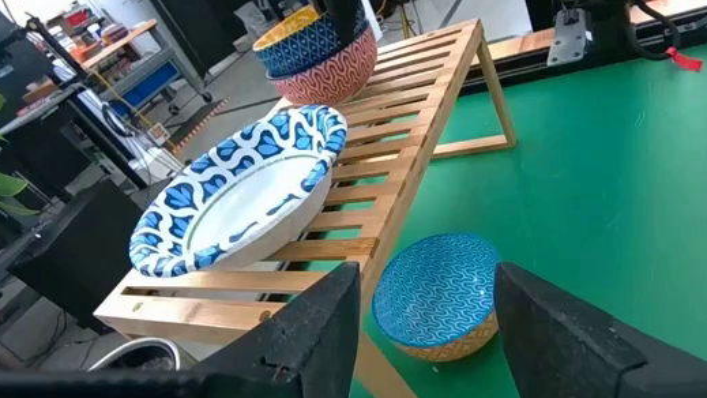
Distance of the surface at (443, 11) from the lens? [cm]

It's about 341.5 cm away.

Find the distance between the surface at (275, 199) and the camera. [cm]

36.4 cm from the camera.

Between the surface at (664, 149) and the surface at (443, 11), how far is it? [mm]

About 3310 mm.

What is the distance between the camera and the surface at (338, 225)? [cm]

I'd estimate 30.8 cm.

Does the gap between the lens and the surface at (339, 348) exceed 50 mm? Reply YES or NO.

YES

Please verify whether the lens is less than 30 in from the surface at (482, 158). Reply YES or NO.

YES

